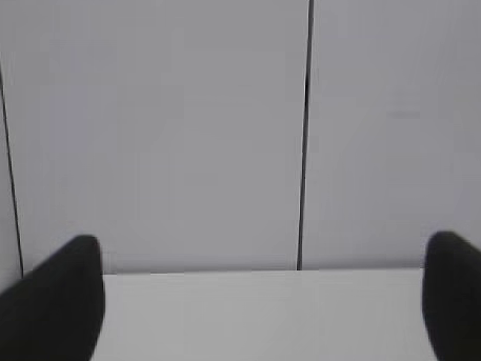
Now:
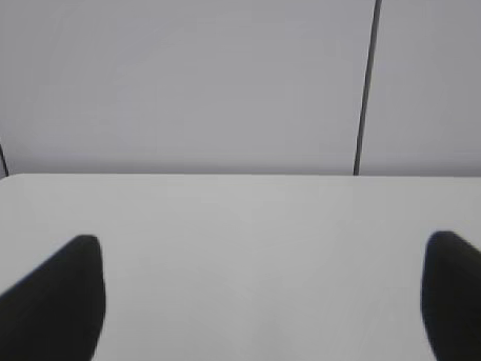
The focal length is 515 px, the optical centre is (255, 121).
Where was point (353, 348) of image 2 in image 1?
out of view
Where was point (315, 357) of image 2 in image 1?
out of view
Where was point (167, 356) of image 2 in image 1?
out of view
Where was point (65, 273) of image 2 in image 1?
on the gripper
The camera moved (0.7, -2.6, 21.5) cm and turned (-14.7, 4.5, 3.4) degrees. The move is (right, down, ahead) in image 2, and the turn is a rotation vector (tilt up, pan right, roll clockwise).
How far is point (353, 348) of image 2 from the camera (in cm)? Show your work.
In image 1: out of view, so can't triangulate
Depth ≈ 38.3 cm
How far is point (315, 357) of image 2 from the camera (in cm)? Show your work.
In image 1: out of view, so can't triangulate
Depth ≈ 37.7 cm
